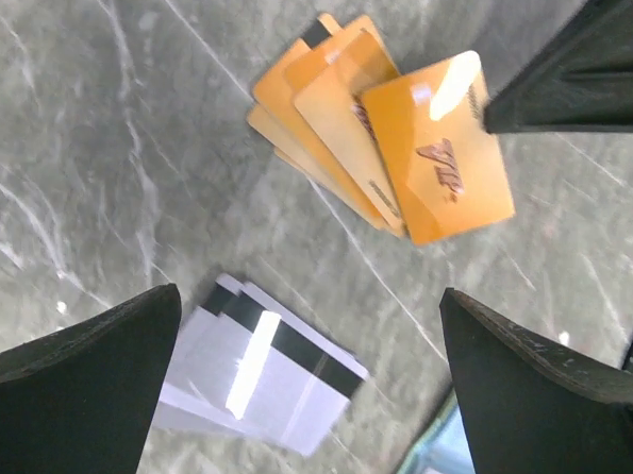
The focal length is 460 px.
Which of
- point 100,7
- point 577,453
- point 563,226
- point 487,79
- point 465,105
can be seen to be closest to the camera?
point 577,453

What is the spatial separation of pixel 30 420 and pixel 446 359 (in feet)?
0.779

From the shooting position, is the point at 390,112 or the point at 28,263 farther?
the point at 390,112

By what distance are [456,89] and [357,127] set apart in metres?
0.049

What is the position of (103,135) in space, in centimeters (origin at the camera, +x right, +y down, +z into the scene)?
(-8.6, -4.1, 18.7)

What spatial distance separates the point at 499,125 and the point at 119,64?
16.5 centimetres

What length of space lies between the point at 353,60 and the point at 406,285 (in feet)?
0.398

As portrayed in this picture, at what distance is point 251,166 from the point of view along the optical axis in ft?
0.697

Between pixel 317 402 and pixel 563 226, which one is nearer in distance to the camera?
pixel 317 402

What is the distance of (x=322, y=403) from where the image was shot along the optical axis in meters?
0.233

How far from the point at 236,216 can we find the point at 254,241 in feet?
0.049

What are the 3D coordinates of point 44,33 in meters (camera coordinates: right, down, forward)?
(-0.103, -0.077, 0.175)

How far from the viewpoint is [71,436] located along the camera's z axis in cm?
8.9

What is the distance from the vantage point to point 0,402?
2.75 inches

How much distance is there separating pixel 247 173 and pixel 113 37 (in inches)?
2.97

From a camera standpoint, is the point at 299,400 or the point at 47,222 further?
the point at 299,400

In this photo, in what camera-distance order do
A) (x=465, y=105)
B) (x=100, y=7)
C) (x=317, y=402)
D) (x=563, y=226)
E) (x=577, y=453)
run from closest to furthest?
(x=577, y=453)
(x=100, y=7)
(x=465, y=105)
(x=317, y=402)
(x=563, y=226)

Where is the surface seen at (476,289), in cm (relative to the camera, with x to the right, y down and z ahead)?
(9.7, 3.2, 27.6)

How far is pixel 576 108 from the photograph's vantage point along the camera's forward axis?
200mm

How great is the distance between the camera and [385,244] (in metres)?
0.246

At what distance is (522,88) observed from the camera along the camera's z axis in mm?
200

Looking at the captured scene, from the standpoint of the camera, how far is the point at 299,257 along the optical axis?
0.745ft

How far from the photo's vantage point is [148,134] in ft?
0.634
